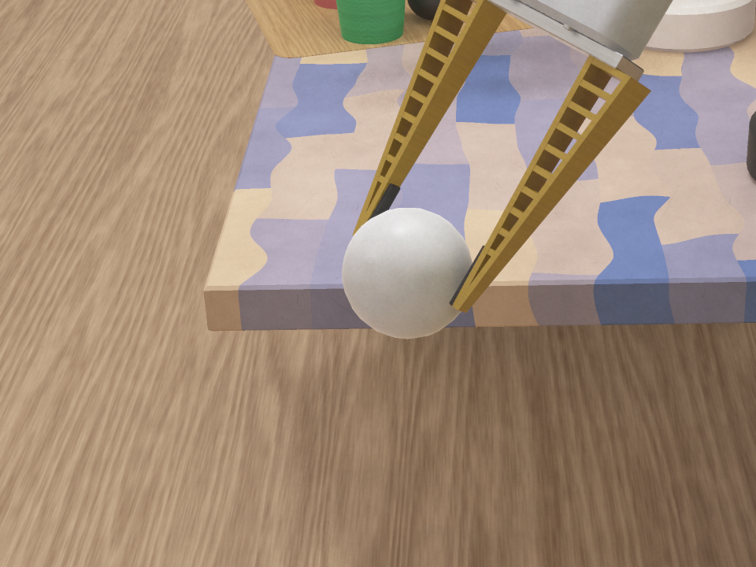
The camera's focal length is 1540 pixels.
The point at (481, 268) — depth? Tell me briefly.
0.641 meters from the camera.
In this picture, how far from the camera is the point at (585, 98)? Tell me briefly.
Close to 0.631 meters.
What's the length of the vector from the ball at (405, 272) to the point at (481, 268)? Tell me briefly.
Looks like 0.032 meters.
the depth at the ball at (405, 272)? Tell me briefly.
Looks like 0.636 meters.
